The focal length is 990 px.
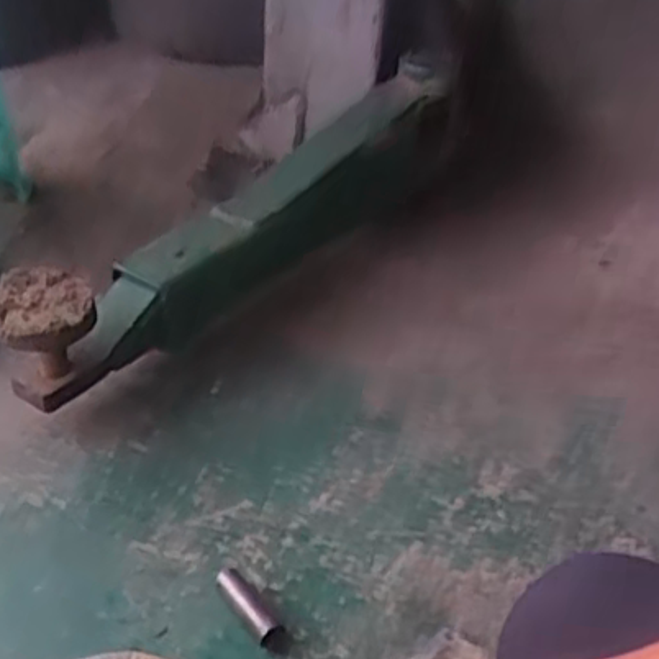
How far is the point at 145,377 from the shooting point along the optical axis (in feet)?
3.580

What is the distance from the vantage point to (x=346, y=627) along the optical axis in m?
0.857

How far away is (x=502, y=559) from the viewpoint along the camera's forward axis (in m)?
0.935

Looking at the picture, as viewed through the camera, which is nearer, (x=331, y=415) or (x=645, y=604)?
(x=645, y=604)

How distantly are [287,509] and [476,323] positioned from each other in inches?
17.87

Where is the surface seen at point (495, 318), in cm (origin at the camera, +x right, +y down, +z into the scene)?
(21.5, -1.1, 132.8)

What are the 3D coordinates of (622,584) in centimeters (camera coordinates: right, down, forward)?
(14.4, 12.6, 49.2)

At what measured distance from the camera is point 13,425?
1016mm

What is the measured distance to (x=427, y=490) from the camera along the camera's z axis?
1.015m

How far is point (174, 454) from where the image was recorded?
102.4cm

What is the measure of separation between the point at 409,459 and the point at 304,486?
0.123 metres

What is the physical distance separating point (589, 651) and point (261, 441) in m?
0.609

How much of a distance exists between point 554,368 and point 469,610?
48.4cm

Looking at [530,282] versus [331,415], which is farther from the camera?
[530,282]

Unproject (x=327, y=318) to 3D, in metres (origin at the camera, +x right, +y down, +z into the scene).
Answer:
(-0.004, -0.011, 1.169)

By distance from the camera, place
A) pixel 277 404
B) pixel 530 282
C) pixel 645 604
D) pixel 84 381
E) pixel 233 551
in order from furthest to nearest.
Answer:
1. pixel 530 282
2. pixel 277 404
3. pixel 84 381
4. pixel 233 551
5. pixel 645 604

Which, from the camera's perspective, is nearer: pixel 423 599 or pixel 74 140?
pixel 423 599

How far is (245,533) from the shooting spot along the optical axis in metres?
0.934

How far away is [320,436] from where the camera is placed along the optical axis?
1.070 meters

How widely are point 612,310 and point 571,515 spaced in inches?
18.87

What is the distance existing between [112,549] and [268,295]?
1.186 ft

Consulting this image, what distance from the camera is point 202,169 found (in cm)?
139.1

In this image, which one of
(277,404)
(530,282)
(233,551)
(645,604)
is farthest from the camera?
(530,282)
